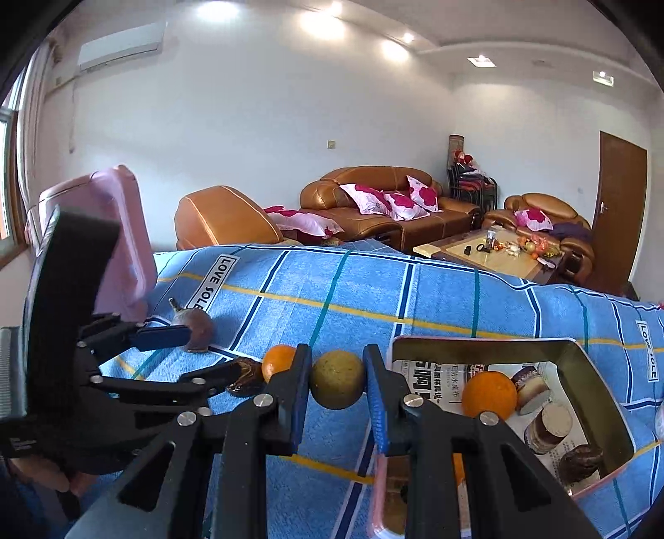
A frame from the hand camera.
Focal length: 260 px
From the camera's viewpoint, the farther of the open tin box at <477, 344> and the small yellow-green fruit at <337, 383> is the open tin box.
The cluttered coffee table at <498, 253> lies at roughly 1370 mm from the camera.
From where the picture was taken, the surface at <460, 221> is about 2580 mm away.
